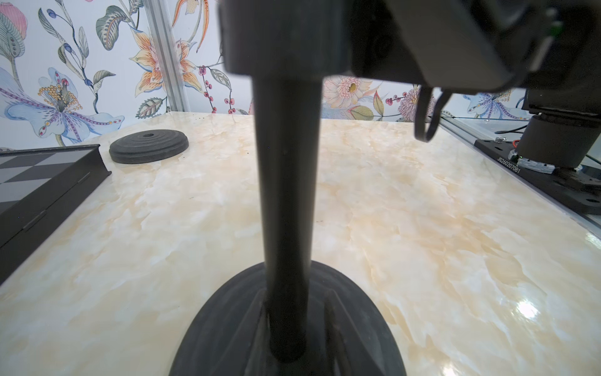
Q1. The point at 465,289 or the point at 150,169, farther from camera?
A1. point at 150,169

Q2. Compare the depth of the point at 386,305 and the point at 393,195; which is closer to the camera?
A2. point at 386,305

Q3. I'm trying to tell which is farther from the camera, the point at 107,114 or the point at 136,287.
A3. point at 107,114

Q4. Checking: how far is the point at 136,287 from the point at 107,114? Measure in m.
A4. 0.493

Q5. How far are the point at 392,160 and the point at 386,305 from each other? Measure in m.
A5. 0.238

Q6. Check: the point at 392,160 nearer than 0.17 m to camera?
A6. no

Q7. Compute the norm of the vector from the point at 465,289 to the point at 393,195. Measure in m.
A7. 0.114

